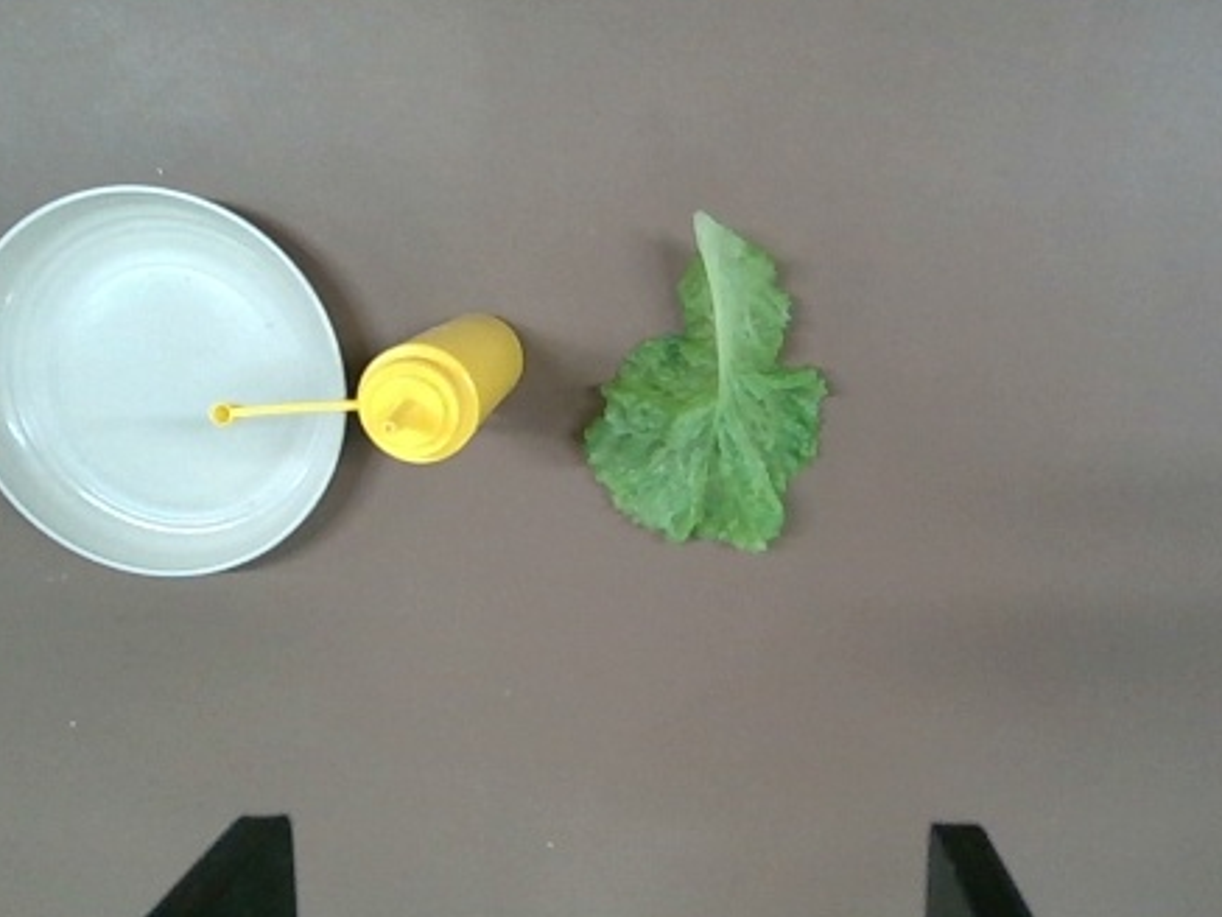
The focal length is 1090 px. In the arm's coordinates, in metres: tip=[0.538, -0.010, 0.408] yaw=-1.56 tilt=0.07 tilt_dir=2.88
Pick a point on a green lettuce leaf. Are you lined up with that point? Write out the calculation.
Green lettuce leaf: pixel (700, 437)
Spot straight below the gripper: (678, 429)
Offset right in the picture ≈ 0.011 m
Offset up in the picture ≈ -0.004 m
Picture right, in the arm's axes = (cos(yaw), sin(yaw)) = (cos(-1.56), sin(-1.56)) = (0.011, -1.000)
Picture up, in the arm's axes = (-sin(yaw), cos(yaw)) = (1.000, 0.011)
Move = offset right × picture right + offset up × picture up = 0.011 × (0.011, -1.000) + (-0.004) × (1.000, 0.011) = (-0.004, -0.011) m
Target = tip + move = (0.538, -0.010) + (-0.004, -0.011) = (0.534, -0.021) m
Length of the move = √((-0.004)² + (-0.011)²) = 0.012 m
Lined up (within 0.02 m)? 0.012 < 0.02, so yes
